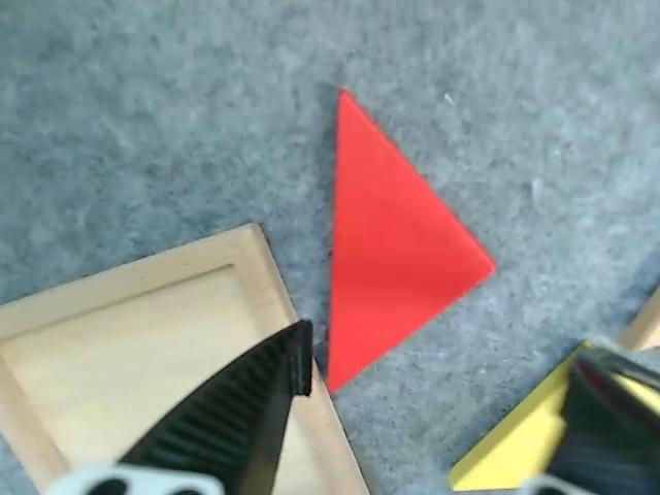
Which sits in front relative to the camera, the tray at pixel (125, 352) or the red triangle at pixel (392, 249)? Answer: The red triangle, by the look of it.
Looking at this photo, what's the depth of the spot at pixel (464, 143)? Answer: The depth is 14 cm.
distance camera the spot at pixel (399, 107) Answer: The depth is 14 cm.
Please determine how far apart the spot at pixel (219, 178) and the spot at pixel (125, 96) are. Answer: approx 4 cm
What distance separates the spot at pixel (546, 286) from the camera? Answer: The spot at pixel (546, 286) sits about 15 cm away.
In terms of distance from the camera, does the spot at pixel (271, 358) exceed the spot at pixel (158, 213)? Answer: no
